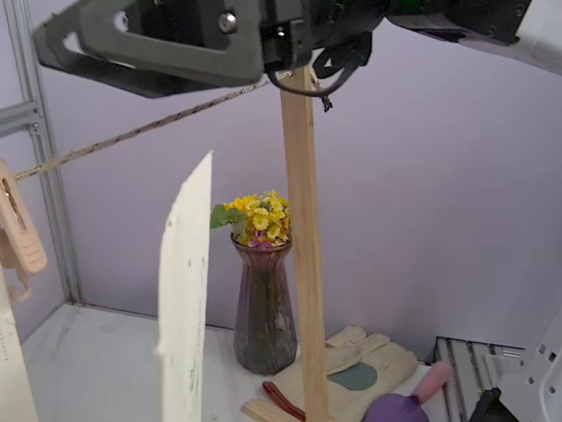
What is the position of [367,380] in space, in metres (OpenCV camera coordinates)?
(0.122, 0.240, 0.724)

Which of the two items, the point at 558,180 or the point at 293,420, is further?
the point at 558,180

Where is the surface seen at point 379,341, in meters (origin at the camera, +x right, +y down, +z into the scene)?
(0.156, 0.207, 0.817)

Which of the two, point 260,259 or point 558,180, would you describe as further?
point 558,180

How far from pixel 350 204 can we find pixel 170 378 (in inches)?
28.28

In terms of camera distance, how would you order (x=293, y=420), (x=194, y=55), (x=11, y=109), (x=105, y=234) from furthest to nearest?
(x=105, y=234) > (x=11, y=109) > (x=293, y=420) > (x=194, y=55)

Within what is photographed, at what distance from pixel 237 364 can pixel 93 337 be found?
0.925 feet

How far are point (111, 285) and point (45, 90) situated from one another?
39.9cm

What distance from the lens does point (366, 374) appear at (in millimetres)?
736

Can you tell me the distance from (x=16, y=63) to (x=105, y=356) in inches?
20.83

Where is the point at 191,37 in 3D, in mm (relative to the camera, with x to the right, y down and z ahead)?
(-44, -77, 214)

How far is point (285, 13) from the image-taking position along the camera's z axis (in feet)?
0.700

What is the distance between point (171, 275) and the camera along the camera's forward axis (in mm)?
84

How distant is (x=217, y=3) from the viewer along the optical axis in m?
0.200

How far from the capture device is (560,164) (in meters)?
0.730

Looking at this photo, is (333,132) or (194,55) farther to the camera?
(333,132)

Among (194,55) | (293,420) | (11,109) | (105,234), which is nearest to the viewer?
(194,55)

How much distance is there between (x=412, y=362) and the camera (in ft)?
2.526

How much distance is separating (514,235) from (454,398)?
242 millimetres

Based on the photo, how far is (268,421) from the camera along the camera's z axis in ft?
2.086

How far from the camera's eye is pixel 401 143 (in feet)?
2.446

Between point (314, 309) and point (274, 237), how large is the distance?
0.547 ft

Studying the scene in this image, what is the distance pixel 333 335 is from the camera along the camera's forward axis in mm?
875
